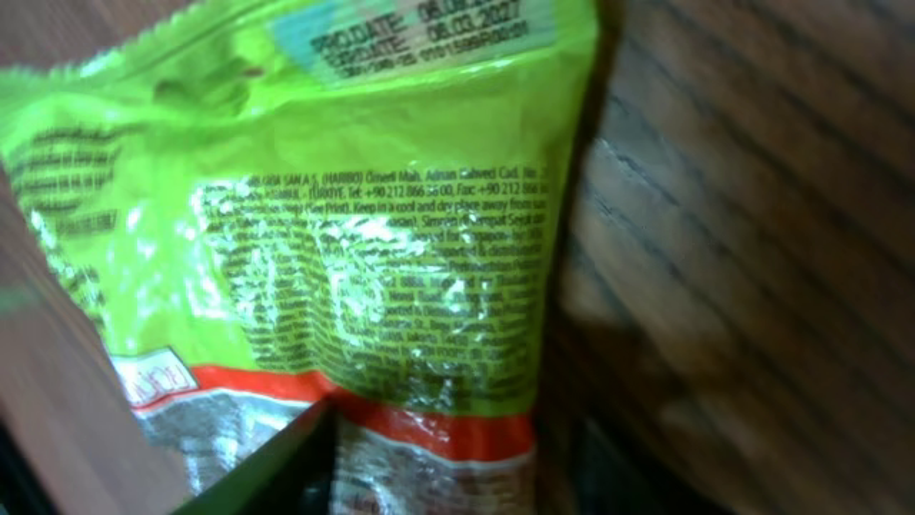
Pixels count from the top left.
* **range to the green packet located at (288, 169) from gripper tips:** 2.3 in
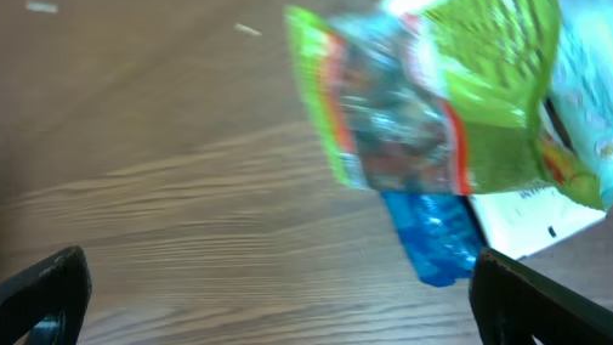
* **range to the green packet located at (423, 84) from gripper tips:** 6.2 in
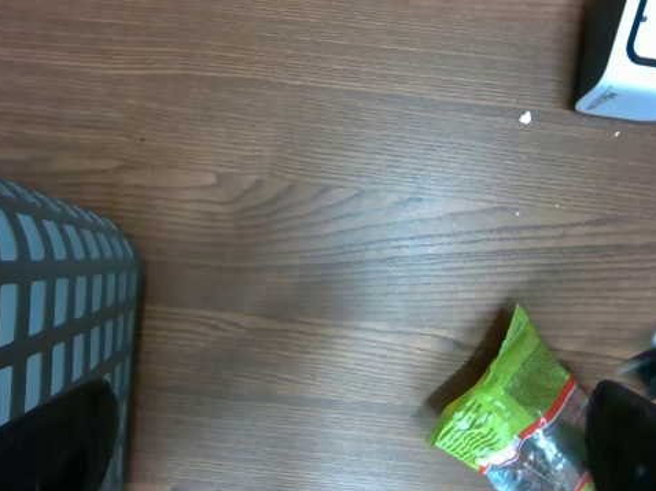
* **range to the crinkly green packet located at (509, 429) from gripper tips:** 12.8 in
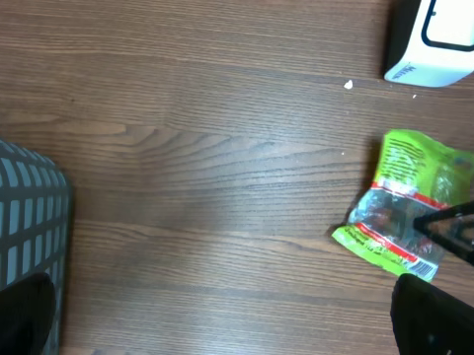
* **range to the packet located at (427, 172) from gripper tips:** 15.5 in
